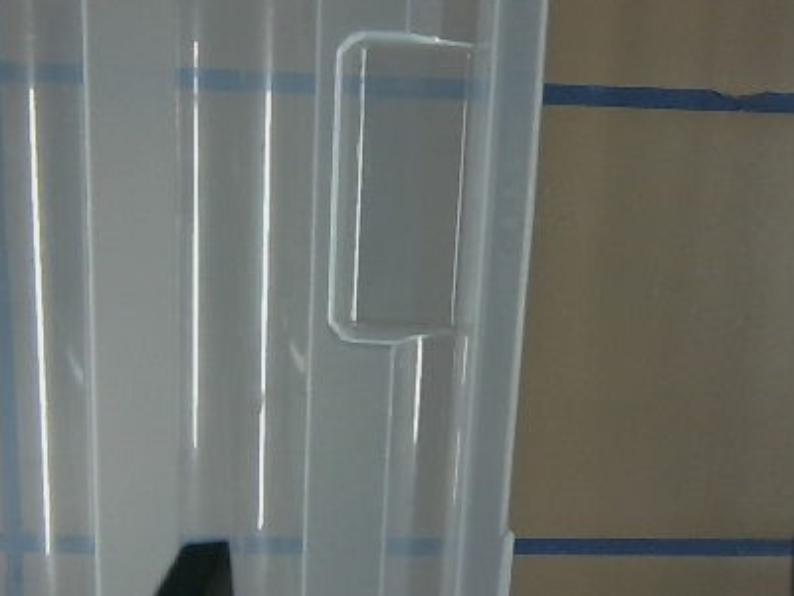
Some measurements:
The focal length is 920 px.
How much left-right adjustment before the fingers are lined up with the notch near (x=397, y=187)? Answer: 1.3in left
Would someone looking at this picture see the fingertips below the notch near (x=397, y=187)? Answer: Yes
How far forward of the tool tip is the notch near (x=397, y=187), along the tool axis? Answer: 11.5in
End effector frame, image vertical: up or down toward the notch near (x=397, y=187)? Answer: Up
